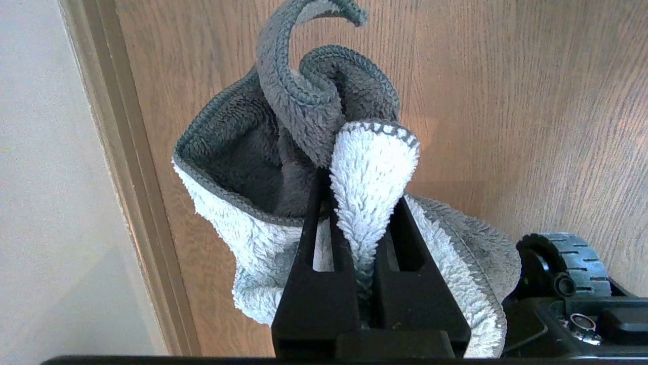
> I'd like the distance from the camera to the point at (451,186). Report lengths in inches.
It's roughly 20.2 inches from the lens.
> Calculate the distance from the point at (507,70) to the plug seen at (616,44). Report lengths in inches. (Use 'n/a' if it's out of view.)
n/a
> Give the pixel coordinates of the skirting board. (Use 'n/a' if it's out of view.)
(126,177)
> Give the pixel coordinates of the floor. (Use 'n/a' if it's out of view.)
(506,101)
